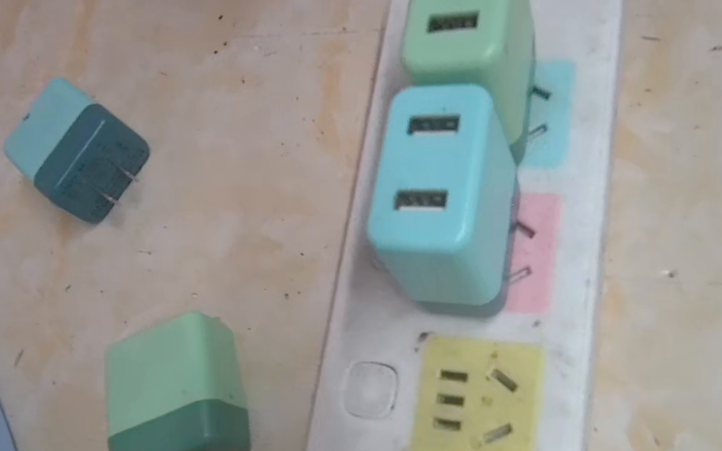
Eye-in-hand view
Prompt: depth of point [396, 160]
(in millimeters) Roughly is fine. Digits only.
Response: 145

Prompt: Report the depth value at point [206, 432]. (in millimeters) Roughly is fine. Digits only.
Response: 193

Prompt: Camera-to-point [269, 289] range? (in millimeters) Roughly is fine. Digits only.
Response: 234

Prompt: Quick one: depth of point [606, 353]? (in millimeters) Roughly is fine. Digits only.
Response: 180

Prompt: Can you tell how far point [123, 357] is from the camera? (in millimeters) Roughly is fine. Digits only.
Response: 215

